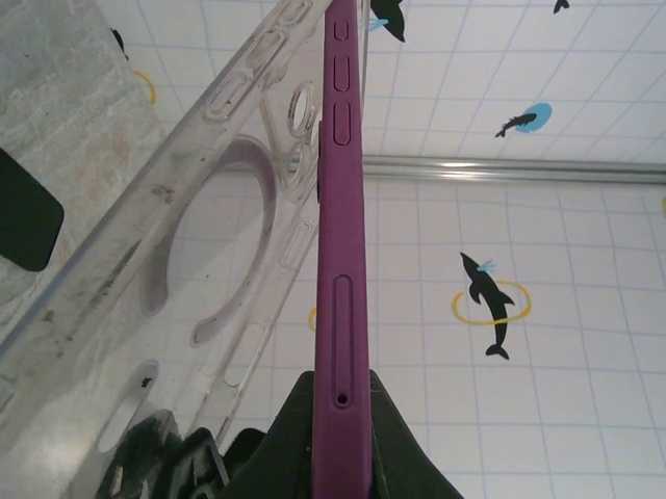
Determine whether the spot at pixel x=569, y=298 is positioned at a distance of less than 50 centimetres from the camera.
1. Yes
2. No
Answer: 2.
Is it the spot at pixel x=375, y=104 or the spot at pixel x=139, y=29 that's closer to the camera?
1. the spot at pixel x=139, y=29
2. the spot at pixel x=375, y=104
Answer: 1.
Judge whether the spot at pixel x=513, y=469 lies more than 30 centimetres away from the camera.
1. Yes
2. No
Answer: 1.
